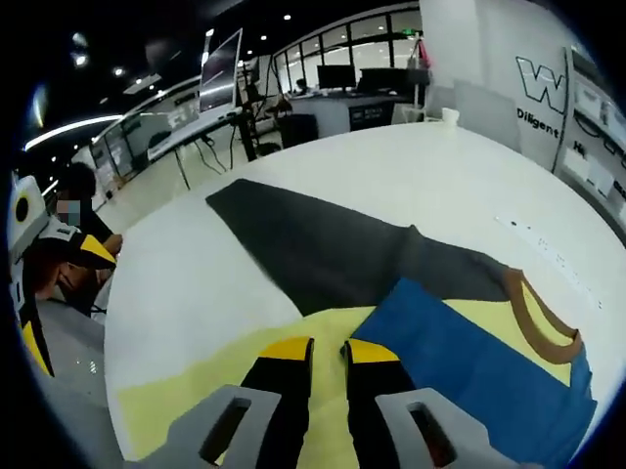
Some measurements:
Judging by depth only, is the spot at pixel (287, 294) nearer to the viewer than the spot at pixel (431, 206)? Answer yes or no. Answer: Yes.
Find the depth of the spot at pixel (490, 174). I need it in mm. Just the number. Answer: 321
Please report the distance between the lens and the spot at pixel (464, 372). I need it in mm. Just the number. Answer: 104
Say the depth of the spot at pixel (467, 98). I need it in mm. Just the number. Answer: 595
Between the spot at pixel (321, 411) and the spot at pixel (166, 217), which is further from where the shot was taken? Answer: spot at pixel (166, 217)
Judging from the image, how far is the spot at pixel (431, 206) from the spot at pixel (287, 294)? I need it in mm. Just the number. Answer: 213
